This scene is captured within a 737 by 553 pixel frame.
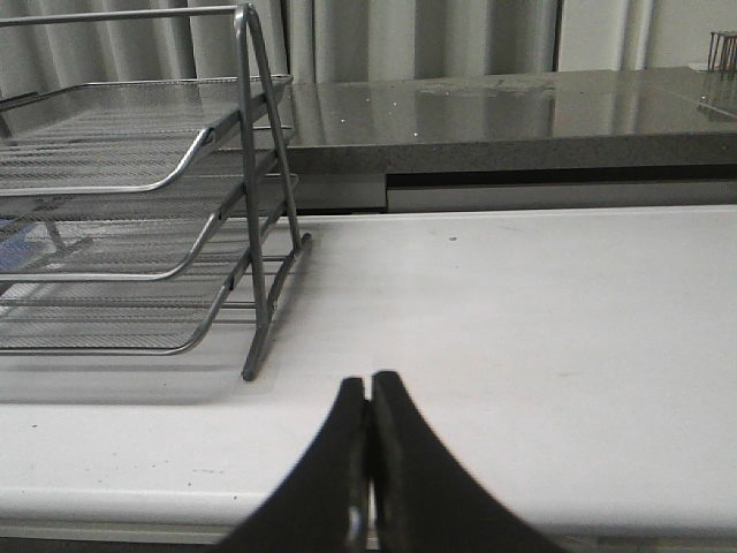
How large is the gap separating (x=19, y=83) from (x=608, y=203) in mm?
1248

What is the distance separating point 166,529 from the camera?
34.7 cm

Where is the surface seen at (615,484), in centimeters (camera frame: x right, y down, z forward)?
(14.7, 13.0, 33.5)

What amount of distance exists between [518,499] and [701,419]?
0.147 m

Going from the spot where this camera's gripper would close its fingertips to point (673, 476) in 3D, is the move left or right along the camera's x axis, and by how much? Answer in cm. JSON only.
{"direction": "right", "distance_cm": 17.9}

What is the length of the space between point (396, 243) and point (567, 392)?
29.5 centimetres

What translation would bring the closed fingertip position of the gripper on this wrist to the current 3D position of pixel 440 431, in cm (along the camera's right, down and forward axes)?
(4.8, 8.1, 26.4)

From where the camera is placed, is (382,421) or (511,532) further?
(382,421)

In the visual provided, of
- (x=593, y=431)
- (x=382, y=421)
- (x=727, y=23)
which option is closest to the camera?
(x=382, y=421)

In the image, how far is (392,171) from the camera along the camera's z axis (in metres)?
0.720

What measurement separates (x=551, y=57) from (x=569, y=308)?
3.741 feet

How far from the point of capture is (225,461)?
367 millimetres

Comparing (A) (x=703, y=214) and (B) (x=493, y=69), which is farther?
(B) (x=493, y=69)

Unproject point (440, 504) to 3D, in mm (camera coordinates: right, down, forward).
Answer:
(9, 29, 69)

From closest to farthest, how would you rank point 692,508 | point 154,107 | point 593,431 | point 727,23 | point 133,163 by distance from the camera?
point 692,508 → point 593,431 → point 133,163 → point 154,107 → point 727,23

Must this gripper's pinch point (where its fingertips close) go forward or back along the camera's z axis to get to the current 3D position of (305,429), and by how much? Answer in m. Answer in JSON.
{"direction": "forward", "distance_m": 0.273}

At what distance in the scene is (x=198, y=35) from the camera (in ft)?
4.029

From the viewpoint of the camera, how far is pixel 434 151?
704 millimetres

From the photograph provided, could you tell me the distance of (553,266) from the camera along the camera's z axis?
589 millimetres

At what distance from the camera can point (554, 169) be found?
714 millimetres

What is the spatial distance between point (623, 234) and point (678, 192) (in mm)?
128

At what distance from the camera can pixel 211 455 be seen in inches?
14.62

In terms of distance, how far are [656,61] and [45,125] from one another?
1.418 metres

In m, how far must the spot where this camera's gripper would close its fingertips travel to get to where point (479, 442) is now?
0.277

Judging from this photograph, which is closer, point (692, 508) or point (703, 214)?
point (692, 508)

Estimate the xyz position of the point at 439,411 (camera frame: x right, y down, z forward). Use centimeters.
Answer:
(5.2, 10.4, 39.8)

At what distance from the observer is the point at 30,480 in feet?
1.179
